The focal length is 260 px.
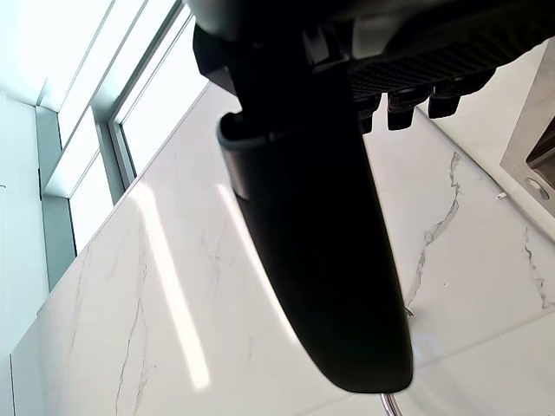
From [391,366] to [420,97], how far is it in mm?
108

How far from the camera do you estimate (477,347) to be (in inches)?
12.34

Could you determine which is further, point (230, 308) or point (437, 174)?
point (230, 308)

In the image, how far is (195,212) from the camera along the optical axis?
23.35 inches

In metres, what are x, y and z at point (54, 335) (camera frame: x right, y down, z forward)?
(-0.757, 0.414, 0.846)

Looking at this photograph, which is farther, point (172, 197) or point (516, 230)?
point (172, 197)

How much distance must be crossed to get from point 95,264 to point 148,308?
28.5 cm

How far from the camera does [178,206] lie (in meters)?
0.627

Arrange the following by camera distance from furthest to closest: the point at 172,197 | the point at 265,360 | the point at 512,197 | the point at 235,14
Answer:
1. the point at 172,197
2. the point at 265,360
3. the point at 512,197
4. the point at 235,14

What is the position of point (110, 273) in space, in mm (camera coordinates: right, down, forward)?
(-484, 176, 727)

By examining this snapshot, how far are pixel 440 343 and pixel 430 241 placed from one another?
131 millimetres

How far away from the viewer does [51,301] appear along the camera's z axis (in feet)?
2.908

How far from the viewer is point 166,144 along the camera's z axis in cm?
68.2

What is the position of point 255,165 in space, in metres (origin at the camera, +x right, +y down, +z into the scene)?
(-0.005, -0.008, 0.047)

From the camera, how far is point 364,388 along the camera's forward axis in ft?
0.216

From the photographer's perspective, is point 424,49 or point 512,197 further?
point 512,197

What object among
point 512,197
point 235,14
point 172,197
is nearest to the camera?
point 235,14

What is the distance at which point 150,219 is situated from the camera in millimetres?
674

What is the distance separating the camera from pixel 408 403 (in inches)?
13.13

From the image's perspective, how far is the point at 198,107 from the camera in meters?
0.640

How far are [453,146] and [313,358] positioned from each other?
0.379 metres

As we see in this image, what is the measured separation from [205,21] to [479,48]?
0.168 ft

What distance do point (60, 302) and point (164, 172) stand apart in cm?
61.5
